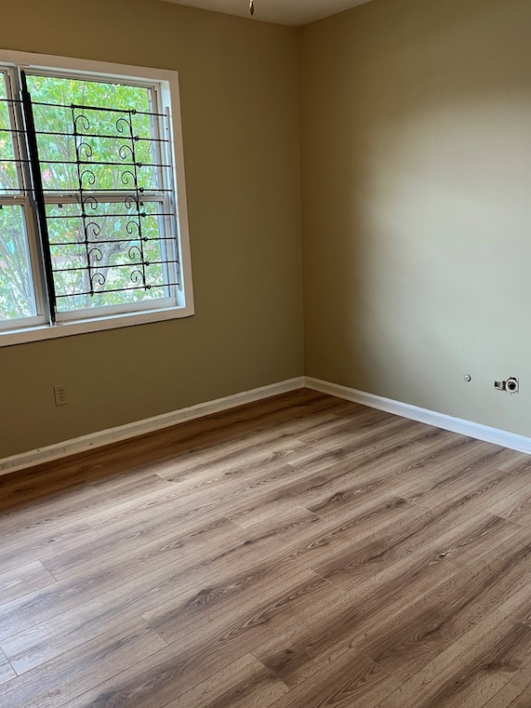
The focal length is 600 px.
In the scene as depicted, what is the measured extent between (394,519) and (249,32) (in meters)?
3.06

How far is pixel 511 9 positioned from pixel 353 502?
2458 millimetres

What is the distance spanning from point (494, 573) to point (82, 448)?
2.31 m

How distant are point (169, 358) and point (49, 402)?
0.78 metres

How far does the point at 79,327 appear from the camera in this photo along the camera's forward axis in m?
3.33

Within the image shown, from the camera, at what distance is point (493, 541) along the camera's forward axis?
2.34 m

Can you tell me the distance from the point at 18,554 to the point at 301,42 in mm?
3512

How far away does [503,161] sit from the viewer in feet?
9.88

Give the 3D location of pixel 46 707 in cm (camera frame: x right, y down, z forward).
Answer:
(-61, 99, 167)

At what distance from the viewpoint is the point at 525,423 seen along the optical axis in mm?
3143

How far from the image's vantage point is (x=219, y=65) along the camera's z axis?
367 cm

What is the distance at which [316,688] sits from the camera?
168 cm

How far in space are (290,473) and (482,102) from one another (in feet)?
7.02

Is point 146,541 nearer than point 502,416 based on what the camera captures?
Yes

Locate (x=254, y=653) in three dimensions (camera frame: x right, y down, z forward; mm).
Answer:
(-34, 922, 1826)

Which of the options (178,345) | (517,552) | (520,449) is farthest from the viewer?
(178,345)

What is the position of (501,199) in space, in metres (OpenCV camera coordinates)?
(1.22, -0.79, 3.05)

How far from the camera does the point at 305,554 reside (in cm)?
233

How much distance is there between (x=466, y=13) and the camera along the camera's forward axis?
9.99 feet

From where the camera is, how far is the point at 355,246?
3.90 m

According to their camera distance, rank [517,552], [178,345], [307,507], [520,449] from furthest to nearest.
[178,345]
[520,449]
[307,507]
[517,552]

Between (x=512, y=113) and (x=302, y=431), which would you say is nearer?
(x=512, y=113)
